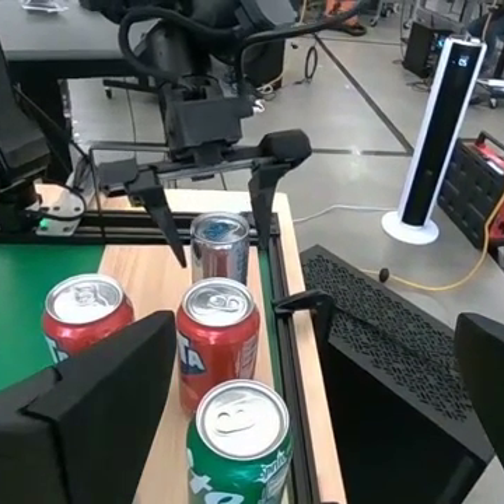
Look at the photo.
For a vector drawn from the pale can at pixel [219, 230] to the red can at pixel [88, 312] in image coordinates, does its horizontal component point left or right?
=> left
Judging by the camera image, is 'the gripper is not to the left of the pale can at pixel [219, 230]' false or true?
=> true
